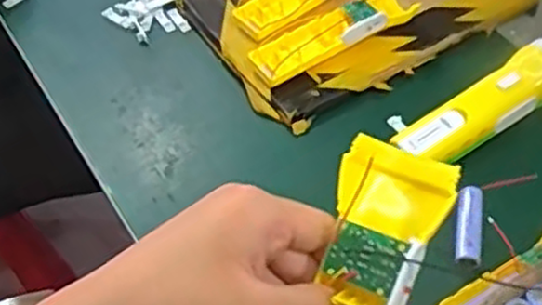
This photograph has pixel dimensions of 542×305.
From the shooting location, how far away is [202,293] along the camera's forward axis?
0.30 metres

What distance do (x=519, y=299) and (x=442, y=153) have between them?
0.17 m

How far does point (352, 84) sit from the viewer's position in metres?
0.67

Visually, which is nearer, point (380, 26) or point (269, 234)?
point (269, 234)

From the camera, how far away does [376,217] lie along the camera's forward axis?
33.6 cm

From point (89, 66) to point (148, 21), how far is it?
0.247 ft

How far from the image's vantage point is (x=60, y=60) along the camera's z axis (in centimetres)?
74.2

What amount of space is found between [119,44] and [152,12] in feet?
0.16

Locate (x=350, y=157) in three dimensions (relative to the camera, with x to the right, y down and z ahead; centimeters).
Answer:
(3.6, 0.2, 33.2)

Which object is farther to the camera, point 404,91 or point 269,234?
point 404,91

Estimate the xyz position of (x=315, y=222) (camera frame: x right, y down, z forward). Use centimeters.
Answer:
(2.1, 3.2, 33.5)

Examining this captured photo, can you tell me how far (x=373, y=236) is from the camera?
31.7cm

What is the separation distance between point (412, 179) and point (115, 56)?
46.8 cm

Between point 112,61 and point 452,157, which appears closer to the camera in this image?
point 452,157

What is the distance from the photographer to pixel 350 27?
670 millimetres

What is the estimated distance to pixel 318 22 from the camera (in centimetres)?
68.1

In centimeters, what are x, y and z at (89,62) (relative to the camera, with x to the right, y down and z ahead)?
(-18.0, -8.9, 73.2)

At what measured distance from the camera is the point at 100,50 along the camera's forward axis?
737 millimetres

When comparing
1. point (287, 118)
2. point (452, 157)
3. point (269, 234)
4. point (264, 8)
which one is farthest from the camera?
point (264, 8)

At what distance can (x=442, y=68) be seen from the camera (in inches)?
26.93

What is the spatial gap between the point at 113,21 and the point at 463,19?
34.9 centimetres

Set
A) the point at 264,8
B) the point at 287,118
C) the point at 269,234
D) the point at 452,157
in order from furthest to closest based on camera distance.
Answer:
the point at 264,8 → the point at 287,118 → the point at 452,157 → the point at 269,234

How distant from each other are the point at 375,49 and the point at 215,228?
1.369 feet
